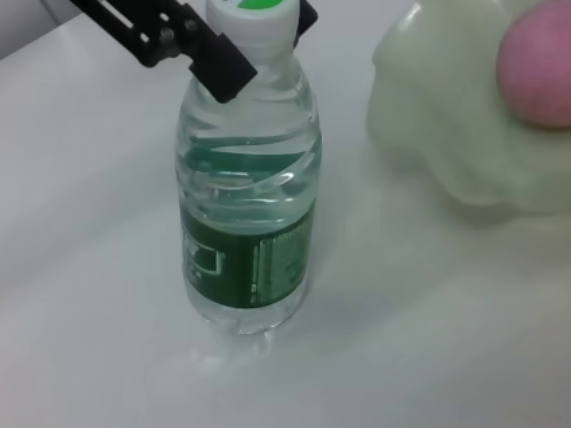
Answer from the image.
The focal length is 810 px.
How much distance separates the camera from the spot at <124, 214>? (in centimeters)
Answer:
51.8
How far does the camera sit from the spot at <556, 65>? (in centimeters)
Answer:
38.5
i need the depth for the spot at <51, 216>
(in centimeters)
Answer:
54.8
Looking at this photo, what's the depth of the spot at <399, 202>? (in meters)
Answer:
0.429
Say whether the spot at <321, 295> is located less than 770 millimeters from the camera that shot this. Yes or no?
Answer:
Yes
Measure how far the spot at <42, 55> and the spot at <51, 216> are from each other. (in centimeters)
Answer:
25.3
